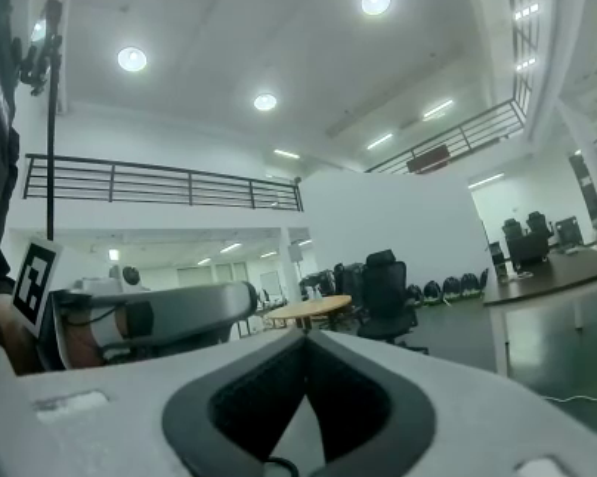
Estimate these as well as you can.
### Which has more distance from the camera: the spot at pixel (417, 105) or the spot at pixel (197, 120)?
The spot at pixel (417, 105)

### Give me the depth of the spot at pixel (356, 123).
~22.5 feet

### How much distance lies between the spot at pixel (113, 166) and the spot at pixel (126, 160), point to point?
~1.5 feet

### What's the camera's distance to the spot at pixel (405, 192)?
~13.3 feet

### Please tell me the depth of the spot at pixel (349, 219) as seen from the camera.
~16.0 feet

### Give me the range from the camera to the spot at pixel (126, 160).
~11.9 feet

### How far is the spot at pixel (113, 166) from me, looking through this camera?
~10.6 feet

